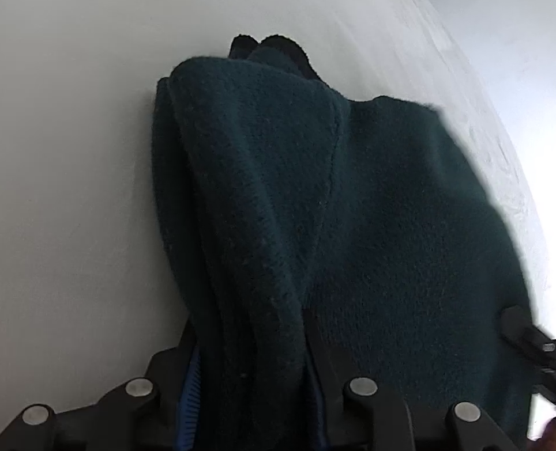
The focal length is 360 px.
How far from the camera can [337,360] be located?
9.3cm

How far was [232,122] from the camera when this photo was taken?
121 millimetres

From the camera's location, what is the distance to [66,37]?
0.134 m

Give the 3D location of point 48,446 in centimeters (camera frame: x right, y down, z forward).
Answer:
(-4.7, 4.7, 5.2)

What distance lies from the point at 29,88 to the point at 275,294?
5.16 inches

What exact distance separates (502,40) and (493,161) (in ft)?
5.088

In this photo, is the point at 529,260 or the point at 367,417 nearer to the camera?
the point at 367,417

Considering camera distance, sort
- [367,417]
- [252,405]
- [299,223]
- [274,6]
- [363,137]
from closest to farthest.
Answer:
[367,417] < [252,405] < [299,223] < [363,137] < [274,6]

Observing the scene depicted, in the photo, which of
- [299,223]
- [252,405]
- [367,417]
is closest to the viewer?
[367,417]

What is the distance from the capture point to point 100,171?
4.96 inches

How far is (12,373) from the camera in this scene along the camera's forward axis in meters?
0.081

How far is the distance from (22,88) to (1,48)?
29 mm

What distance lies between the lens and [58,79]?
0.126m

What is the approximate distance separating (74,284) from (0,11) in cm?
14.7

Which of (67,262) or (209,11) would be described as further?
(209,11)

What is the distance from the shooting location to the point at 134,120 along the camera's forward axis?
0.472ft

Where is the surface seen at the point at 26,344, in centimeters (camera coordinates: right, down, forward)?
(-8.0, 3.9, 8.8)

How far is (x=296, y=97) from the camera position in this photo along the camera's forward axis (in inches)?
6.27

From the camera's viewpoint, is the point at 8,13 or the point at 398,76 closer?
the point at 8,13

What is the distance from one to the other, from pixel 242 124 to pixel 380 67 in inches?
11.70

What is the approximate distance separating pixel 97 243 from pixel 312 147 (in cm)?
9.8

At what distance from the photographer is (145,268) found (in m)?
0.125

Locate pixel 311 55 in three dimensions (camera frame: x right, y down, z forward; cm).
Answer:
(3.0, -14.1, 26.9)
